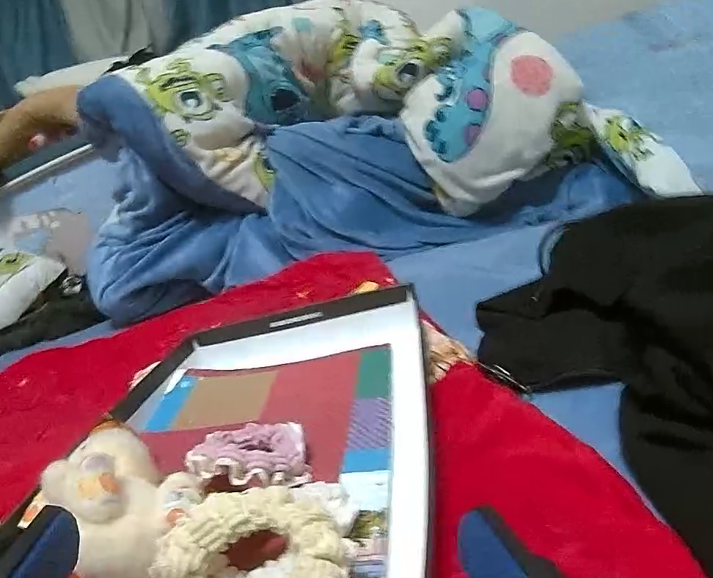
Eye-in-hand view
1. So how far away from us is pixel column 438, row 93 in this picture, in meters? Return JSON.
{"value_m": 0.749}
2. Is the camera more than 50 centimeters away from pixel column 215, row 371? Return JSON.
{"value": false}
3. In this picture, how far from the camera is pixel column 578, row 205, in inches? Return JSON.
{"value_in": 28.3}
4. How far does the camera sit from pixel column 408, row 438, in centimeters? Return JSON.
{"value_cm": 22.2}
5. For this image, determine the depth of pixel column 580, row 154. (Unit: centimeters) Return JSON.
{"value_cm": 73.7}
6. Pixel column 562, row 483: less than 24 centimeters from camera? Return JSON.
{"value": true}
